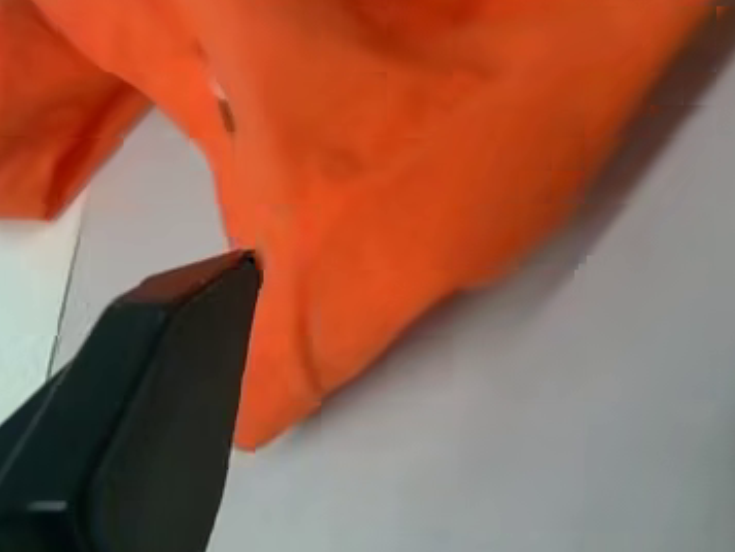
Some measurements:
**is pixel (x=33, y=213) nearer to camera compared to pixel (x=287, y=21)
(Y/N)**
N

**Compute the depth of pixel (x=649, y=400) in camera coordinates. (Unit: millimetres) Digits only.**
157

**How far does pixel (x=431, y=429) lie from the point of view of this shot, in millimetres? Digits only.**
185

**How far apart, point to point, are pixel (x=287, y=21) and pixel (x=130, y=242), in millimetres? Digits only.**
123

